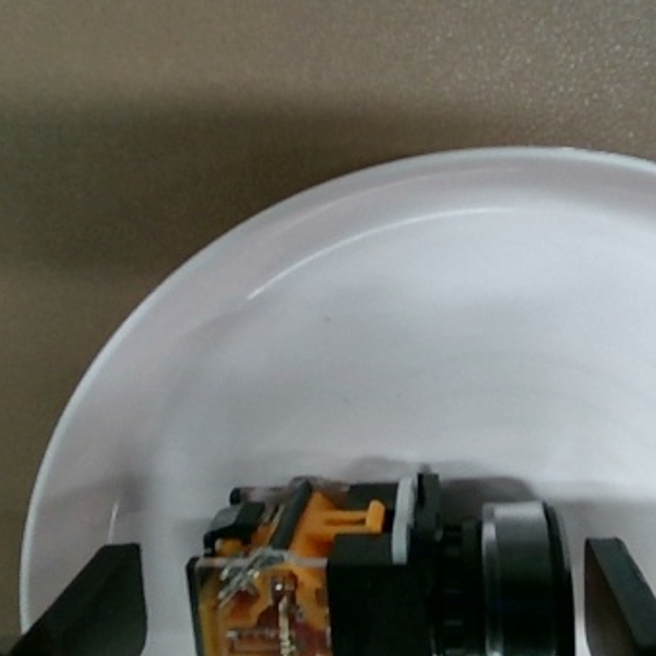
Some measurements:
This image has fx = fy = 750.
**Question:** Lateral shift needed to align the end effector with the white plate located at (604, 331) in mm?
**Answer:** 48 mm right

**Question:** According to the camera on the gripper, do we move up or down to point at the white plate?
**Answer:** up

